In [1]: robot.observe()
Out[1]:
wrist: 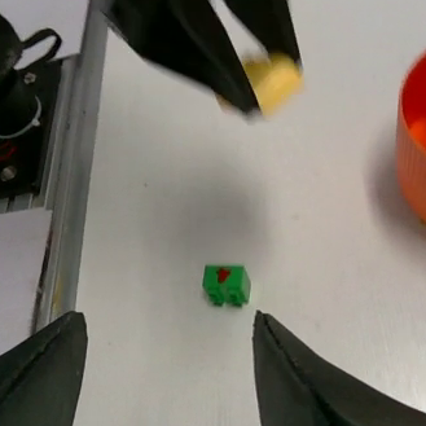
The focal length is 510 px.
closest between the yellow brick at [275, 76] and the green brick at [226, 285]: The yellow brick.
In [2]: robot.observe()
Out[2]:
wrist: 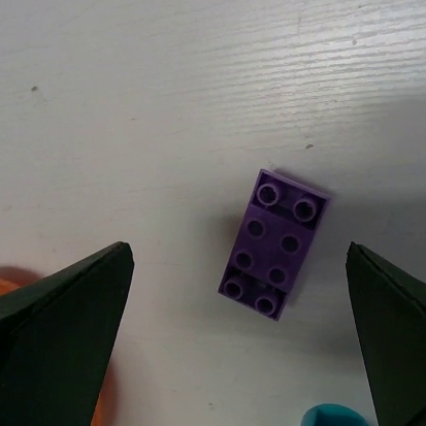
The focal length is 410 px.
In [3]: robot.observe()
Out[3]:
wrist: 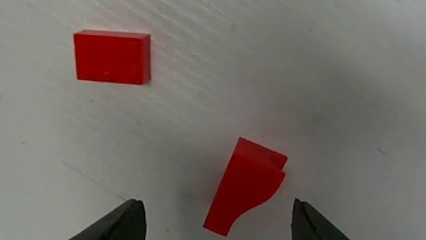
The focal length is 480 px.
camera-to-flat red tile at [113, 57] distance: 15.9 centimetres.
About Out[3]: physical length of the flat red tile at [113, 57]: 2.5 centimetres.
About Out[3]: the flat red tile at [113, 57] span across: 1.7 centimetres.
